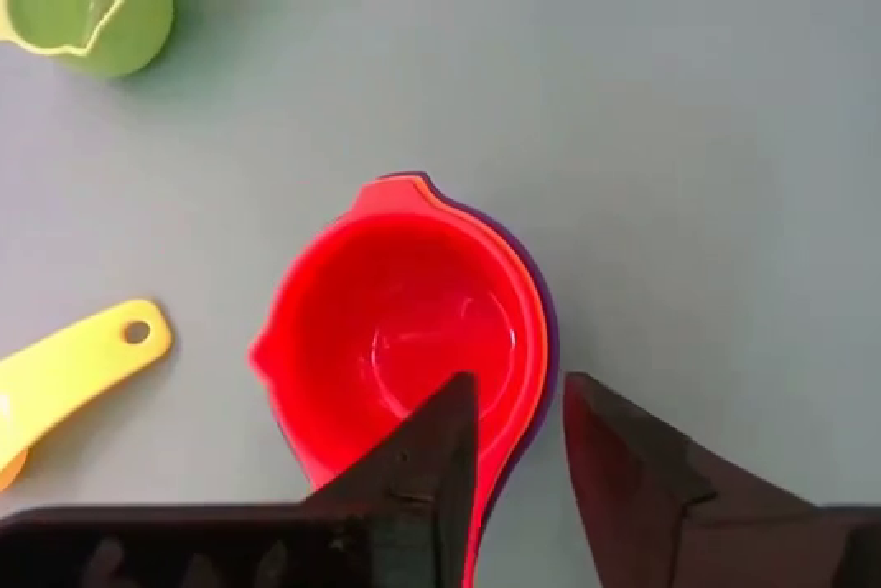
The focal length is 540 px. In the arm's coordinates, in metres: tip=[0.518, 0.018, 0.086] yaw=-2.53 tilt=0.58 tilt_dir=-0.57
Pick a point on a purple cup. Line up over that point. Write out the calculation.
Purple cup: at (552, 338)
Where the gripper would land: (534, 395)
Error right in the image ≈ 0.004 m
Error up in the image ≈ 0.014 m
Image right, in the arm's axes = (cos(yaw), sin(yaw)) = (cos(-2.53), sin(-2.53)) = (-0.819, -0.574)
Image up, in the arm's axes = (-sin(yaw), cos(yaw)) = (0.574, -0.819)
Move = error right * image right + error up * image up = 0.004 * (-0.819, -0.574) + 0.014 * (0.574, -0.819) = (0.005, -0.014) m
New position = tip + move = (0.518, 0.018) + (0.005, -0.014) = (0.523, 0.004) m
Length of the move = sqrt(0.005^2 + (-0.014)^2) = 0.015 m
Lined up before moving (within 0.02 m)? 0.015 < 0.02, so yes
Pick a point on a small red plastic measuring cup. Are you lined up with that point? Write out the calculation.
Small red plastic measuring cup: at (394, 338)
Where the gripper would land: (534, 395)
Error right in the image ≈ -0.048 m
Error up in the image ≈ 0.018 m
Image right, in the arm's axes = (cos(yaw), sin(yaw)) = (cos(-2.53), sin(-2.53)) = (-0.819, -0.574)
Image up, in the arm's axes = (-sin(yaw), cos(yaw)) = (0.574, -0.819)
Move = error right * image right + error up * image up = -0.048 * (-0.819, -0.574) + 0.018 * (0.574, -0.819) = (0.050, 0.013) m
New position = tip + move = (0.518, 0.018) + (0.050, 0.013) = (0.568, 0.031) m
Length of the move = sqrt(0.050^2 + 0.013^2) = 0.052 m
Lined up (within 0.02 m)? 0.052 >= 0.02, so no
